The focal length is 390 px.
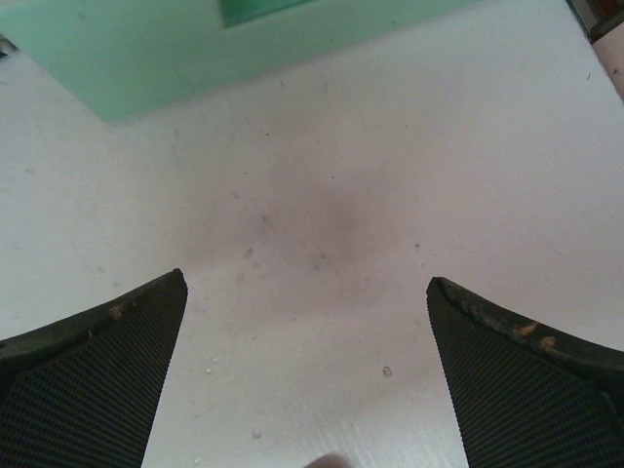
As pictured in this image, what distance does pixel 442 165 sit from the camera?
0.762 ft

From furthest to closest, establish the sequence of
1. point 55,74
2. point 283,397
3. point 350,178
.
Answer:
point 350,178 → point 283,397 → point 55,74

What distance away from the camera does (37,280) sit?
0.21 metres

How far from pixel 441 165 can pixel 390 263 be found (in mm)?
68

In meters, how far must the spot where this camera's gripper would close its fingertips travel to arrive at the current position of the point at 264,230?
0.08

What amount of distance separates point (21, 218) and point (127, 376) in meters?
0.17

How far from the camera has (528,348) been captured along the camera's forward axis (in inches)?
3.25

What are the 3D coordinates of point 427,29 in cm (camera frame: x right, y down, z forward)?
(7.5, -13.4, 24.6)

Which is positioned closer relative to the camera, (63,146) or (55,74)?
(55,74)

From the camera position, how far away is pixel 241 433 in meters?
0.20

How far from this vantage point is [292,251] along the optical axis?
8.66 inches

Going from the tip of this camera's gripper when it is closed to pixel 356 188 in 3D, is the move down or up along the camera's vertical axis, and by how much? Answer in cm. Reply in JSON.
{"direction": "up", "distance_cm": 4.7}

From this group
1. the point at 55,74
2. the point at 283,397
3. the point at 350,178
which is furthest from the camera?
the point at 350,178

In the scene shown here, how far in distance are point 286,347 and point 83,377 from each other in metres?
0.14

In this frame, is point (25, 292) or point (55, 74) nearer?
point (55, 74)

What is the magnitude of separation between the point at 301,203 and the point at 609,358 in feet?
0.56

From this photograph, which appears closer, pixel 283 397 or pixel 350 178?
pixel 283 397

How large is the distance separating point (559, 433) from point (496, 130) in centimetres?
20.7

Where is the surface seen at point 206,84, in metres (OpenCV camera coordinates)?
(-0.060, -0.088, 0.220)

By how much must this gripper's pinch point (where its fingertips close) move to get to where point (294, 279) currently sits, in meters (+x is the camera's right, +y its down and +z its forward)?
(-0.007, 0.006, 0.068)

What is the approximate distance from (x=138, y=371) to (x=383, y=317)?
0.458ft

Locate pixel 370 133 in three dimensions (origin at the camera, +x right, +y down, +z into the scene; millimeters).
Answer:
(36, -64, 233)

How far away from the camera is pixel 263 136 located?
0.753ft

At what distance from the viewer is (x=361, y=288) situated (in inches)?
8.61

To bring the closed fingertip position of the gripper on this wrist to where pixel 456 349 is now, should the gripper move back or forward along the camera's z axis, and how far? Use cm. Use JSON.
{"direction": "back", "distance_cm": 2.8}

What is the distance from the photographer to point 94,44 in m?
0.16

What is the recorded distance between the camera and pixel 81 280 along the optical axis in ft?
0.70
